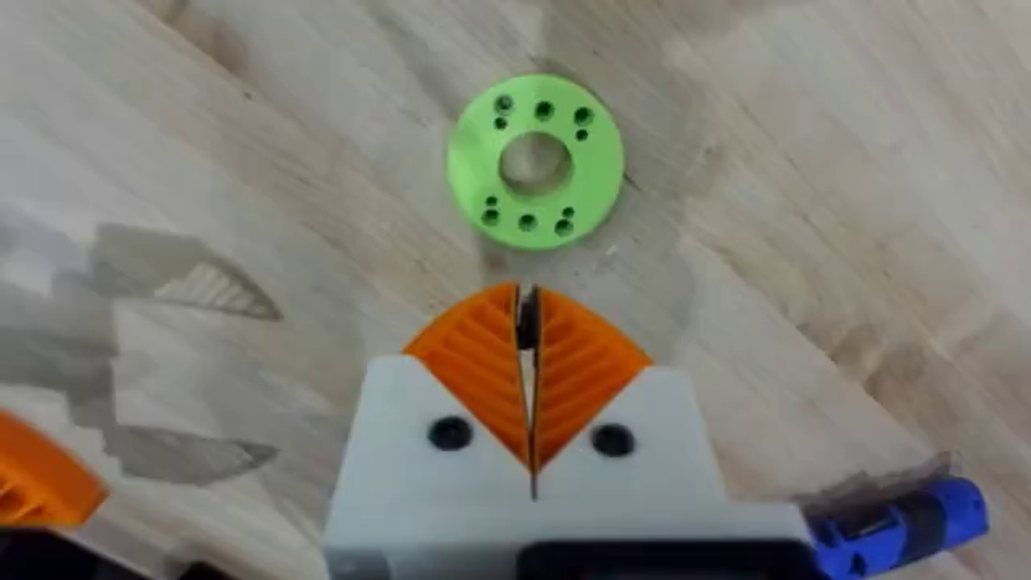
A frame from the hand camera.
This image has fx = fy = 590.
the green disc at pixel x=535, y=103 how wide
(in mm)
87 millimetres
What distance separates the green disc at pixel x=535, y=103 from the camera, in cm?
27.8 centimetres
